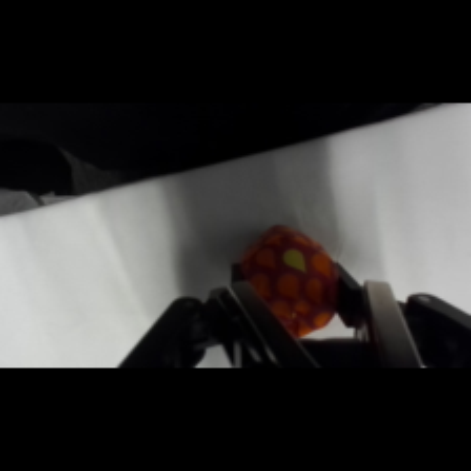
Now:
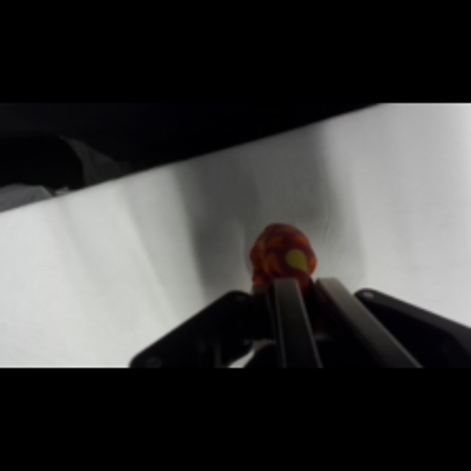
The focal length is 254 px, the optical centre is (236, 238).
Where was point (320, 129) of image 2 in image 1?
[331, 142]
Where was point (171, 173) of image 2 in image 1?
[158, 187]
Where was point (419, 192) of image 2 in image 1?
[439, 216]
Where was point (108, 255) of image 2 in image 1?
[80, 280]
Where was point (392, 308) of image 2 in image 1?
on the gripper
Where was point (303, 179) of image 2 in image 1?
[310, 198]
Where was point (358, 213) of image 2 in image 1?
[371, 238]
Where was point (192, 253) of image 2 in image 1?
[180, 279]
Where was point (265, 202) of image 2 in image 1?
[267, 223]
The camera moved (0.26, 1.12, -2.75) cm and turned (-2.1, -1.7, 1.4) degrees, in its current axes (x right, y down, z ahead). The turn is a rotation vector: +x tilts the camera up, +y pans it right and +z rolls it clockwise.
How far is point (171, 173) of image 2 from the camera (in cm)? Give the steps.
Same point in image 1: (158, 187)
Lens distortion: small
With the camera's turn undone = (158, 187) rotated by (2.1, 1.7, -1.4) degrees = (164, 180)
Parallax in x = 164 - 171 = -7 px, too small to triangulate
Depth by eye ≈ 19.9 cm
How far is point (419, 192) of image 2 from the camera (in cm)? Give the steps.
Same point in image 1: (439, 216)
Lens distortion: small
With the camera's turn undone = (439, 216) rotated by (2.1, 1.7, -1.4) degrees = (452, 201)
Parallax in x = 452 - 419 = 33 px
Pixels from centre = 452 - 236 = 216 px
Depth = (focal length * move right - pixels from centre * move ahead) / parallax = (254 * 0.26 - 216 * (-2.75)) / 33 = (66.04 - (-594)) / 33 = 660.04 / 33 = 20.0 cm
